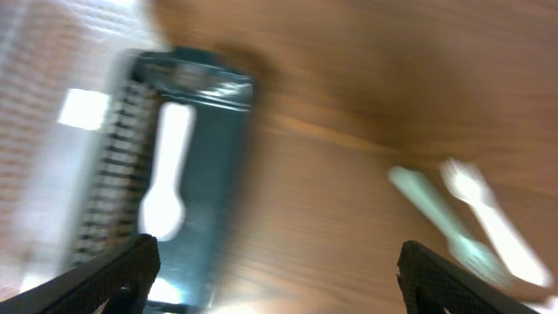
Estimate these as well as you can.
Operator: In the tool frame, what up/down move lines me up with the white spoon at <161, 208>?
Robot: down: 4.8 in
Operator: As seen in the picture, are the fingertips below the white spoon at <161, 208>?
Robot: yes
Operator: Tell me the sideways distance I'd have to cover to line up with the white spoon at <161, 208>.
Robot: left: 5.4 in
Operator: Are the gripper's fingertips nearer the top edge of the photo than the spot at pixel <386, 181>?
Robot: no
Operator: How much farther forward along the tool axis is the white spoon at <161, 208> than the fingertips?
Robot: 8.0 in
